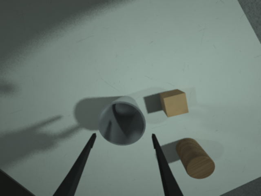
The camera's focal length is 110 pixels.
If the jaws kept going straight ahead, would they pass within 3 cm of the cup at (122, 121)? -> no
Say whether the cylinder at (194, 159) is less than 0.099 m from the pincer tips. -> no
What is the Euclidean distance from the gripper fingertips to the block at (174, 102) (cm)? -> about 12.9 cm
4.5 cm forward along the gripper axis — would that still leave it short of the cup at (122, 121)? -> yes
